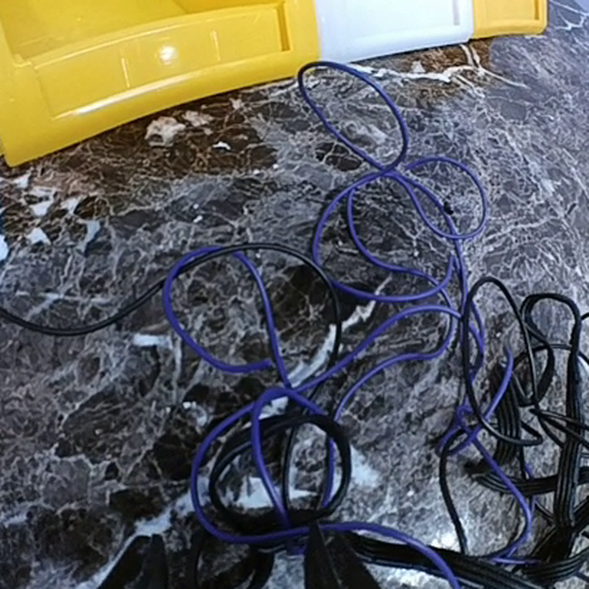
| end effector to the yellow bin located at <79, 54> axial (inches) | 3 |
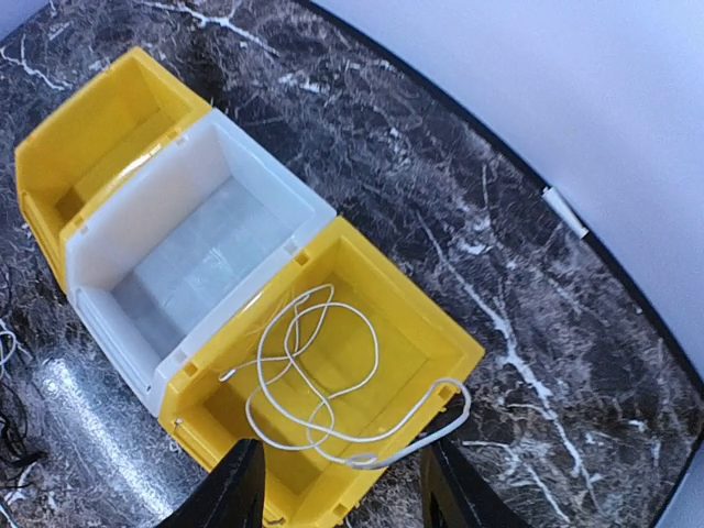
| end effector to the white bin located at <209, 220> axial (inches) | 9 |
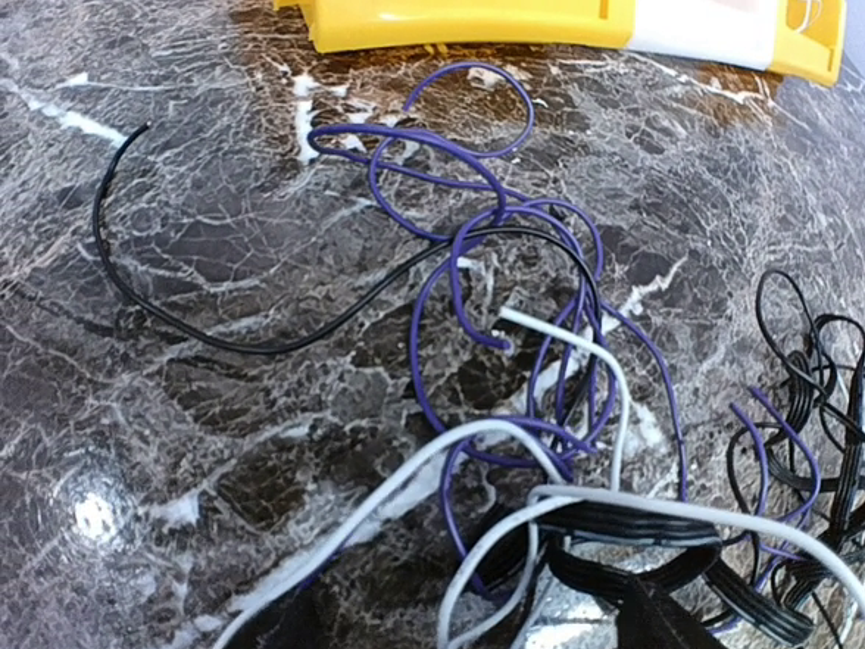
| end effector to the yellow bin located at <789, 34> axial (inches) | 8 |
